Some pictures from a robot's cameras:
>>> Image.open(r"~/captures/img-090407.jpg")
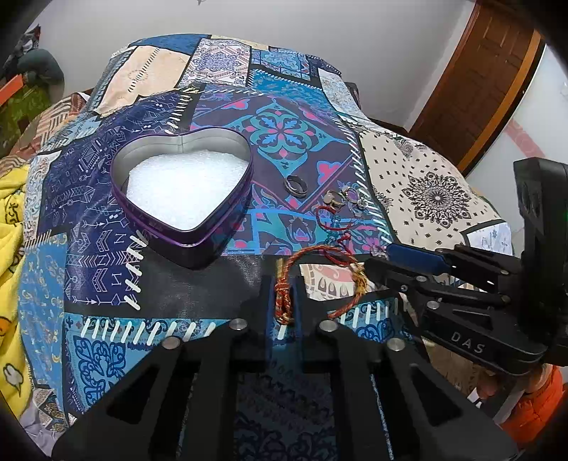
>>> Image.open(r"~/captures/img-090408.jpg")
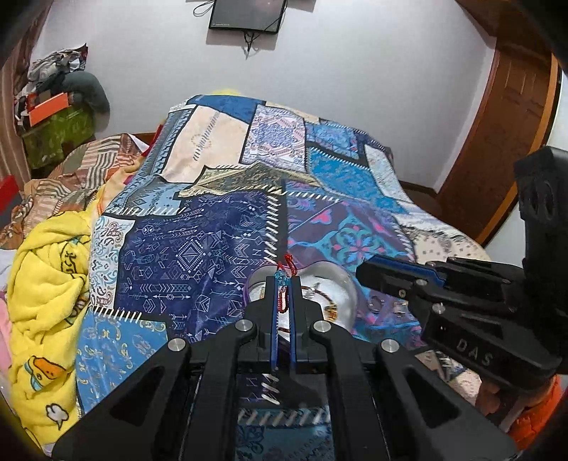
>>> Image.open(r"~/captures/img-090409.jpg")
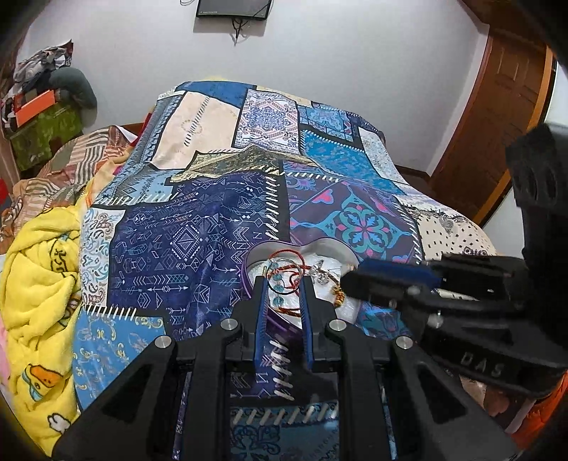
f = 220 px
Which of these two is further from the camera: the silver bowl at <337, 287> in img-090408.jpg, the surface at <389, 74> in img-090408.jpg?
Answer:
surface at <389, 74> in img-090408.jpg
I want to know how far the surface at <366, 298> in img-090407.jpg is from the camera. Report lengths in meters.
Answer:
0.138
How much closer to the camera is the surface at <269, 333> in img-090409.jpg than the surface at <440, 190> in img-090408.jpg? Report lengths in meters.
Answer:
1.656
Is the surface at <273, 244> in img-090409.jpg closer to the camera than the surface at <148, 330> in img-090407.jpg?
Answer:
Nope.
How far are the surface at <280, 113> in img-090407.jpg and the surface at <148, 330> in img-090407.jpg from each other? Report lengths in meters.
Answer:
0.235
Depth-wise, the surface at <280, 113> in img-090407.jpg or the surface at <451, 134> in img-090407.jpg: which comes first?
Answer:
surface at <280, 113> in img-090407.jpg
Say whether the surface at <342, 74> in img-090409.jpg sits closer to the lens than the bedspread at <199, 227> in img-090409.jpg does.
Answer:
Nope.
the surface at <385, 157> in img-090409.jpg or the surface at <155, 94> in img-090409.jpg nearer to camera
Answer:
surface at <385, 157> in img-090409.jpg
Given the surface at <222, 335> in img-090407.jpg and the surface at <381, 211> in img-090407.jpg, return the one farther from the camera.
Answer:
surface at <381, 211> in img-090407.jpg
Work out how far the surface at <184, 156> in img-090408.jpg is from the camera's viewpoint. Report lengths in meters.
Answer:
0.414
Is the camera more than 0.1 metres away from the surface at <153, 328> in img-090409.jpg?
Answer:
Yep.
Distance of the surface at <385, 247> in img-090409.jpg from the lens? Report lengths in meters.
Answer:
0.242
